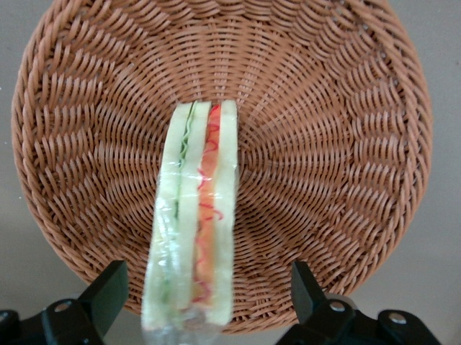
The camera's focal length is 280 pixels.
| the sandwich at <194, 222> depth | 16.6 cm. |
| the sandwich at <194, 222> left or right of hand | Left. |
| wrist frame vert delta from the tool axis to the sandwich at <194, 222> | 2.4 cm up. |
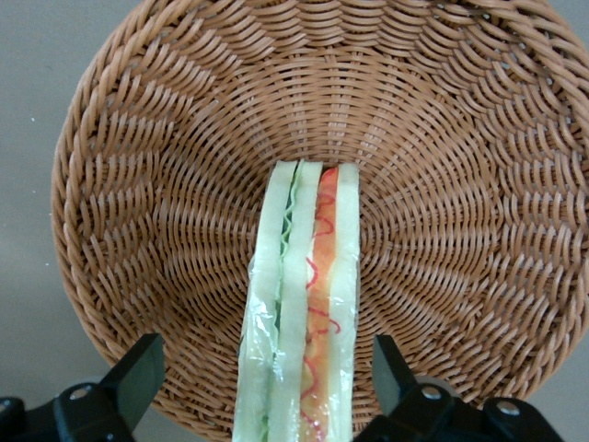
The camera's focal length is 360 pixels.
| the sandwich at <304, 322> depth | 15.7 cm. |
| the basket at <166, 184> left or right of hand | Left. |
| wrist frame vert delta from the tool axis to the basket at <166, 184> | 6.7 cm up. |
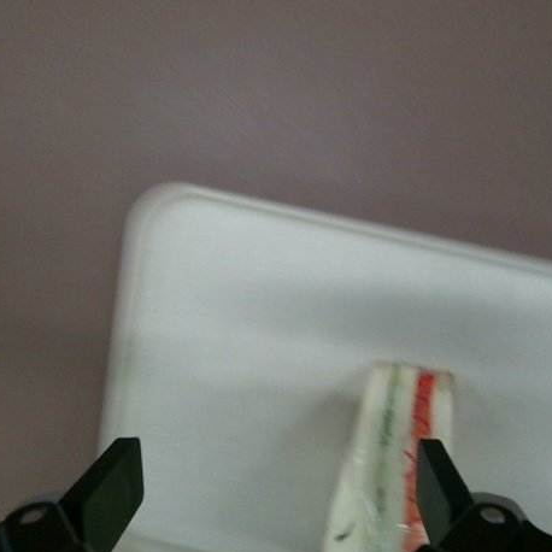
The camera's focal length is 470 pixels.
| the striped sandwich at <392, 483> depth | 28.1 cm. |
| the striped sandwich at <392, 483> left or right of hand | Right. |
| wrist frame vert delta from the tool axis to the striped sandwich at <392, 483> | 8.0 cm down. |
